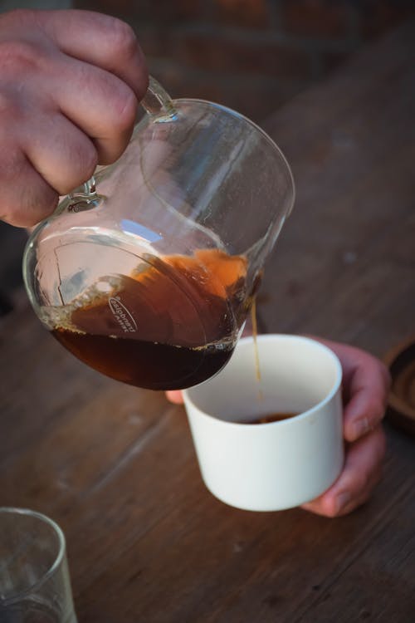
For the glass pitcher at 163,246, the width is 13.2 cm.
The white ceramic mug at 270,444 measures 8.2 cm across.
The estimated depth of the white ceramic mug at 270,444 from the camera is 69.3 cm.
In this image, the depth of the glass pitcher at 163,246 is roughly 63.6 cm.
